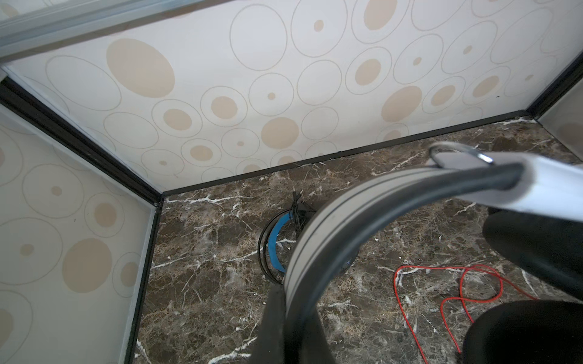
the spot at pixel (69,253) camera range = 0.41 m
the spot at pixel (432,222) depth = 0.48 m
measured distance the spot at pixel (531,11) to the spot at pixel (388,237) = 0.51 m
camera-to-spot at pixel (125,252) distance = 0.53 m
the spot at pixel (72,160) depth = 0.45 m
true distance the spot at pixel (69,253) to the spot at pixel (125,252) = 0.13 m
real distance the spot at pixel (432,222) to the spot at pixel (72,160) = 0.83 m
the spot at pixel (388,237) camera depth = 0.47 m
